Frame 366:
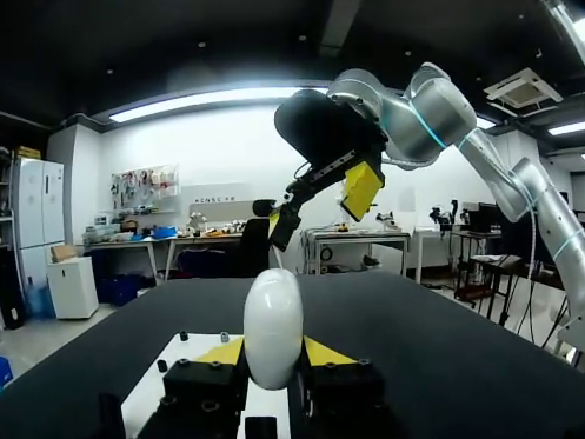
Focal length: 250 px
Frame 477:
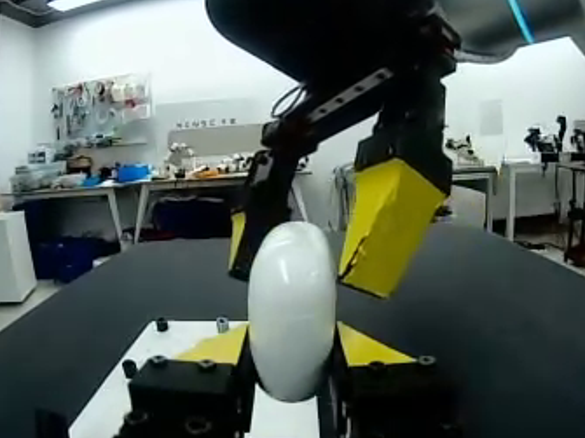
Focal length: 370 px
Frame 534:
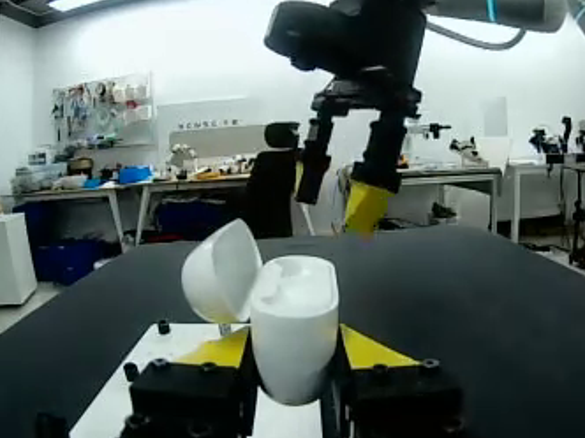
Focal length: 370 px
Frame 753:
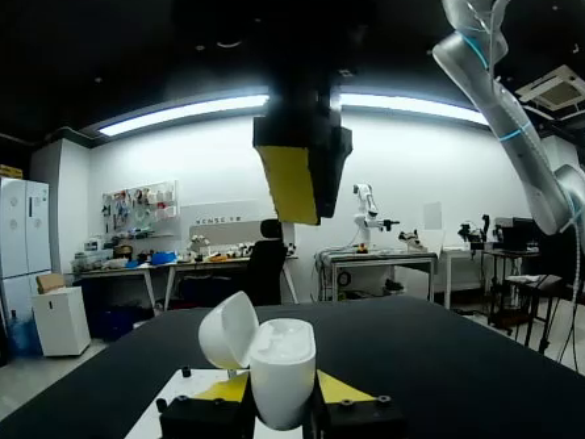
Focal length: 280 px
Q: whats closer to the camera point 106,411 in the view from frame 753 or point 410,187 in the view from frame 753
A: point 106,411 in the view from frame 753
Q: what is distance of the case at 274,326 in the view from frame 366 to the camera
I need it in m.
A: 0.08
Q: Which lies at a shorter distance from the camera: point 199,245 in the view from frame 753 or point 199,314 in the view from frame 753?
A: point 199,314 in the view from frame 753
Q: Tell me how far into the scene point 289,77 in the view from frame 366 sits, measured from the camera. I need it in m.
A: 2.68
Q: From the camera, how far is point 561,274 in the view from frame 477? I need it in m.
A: 0.38
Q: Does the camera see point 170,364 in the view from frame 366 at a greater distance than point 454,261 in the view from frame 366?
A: no
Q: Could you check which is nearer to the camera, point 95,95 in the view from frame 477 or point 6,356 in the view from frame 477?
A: point 6,356 in the view from frame 477
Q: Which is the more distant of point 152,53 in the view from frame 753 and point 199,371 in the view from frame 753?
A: point 152,53 in the view from frame 753
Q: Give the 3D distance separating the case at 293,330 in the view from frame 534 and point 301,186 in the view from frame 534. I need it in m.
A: 0.24
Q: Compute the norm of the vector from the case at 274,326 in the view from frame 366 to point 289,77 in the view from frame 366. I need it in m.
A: 3.15
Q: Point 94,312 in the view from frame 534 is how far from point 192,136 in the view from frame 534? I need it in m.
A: 2.83
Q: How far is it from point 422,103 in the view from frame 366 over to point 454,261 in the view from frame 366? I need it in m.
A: 3.53
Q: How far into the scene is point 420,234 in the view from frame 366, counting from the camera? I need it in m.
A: 2.66
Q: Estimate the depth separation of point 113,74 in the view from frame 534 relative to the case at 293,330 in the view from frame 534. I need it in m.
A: 2.87
